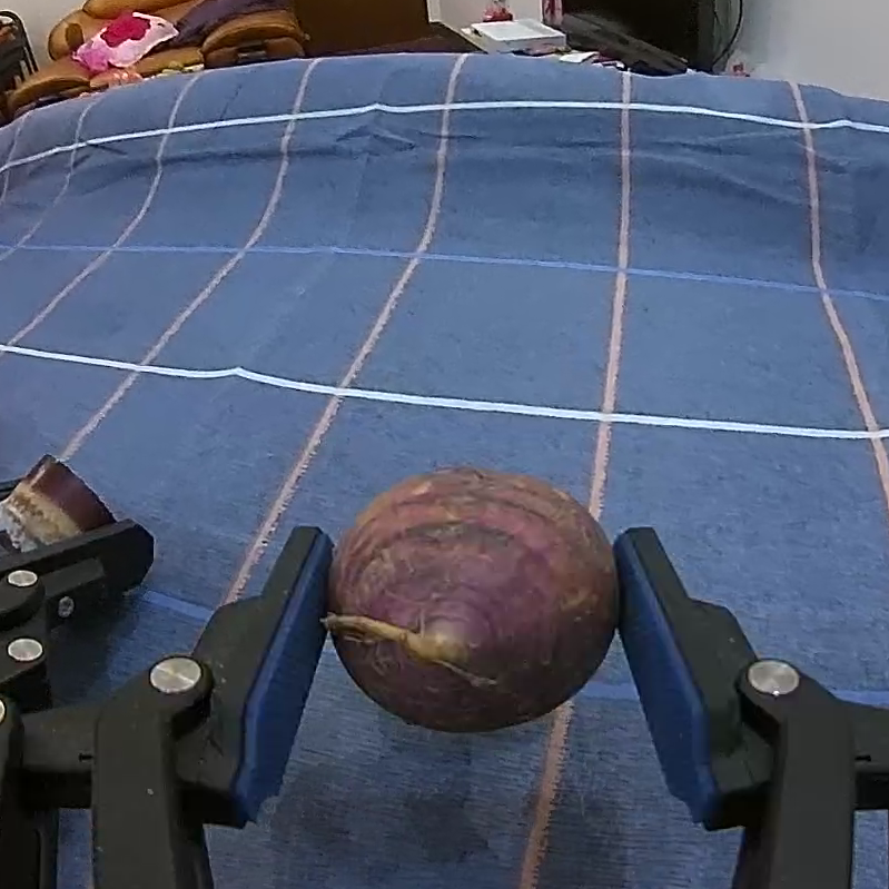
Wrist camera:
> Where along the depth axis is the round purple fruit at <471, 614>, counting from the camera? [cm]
9.2 cm
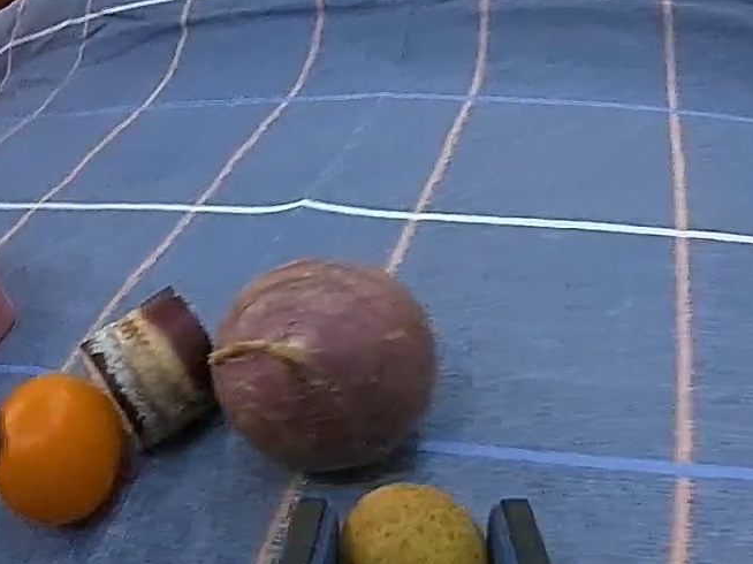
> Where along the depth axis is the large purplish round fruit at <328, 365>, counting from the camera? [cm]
13.8 cm
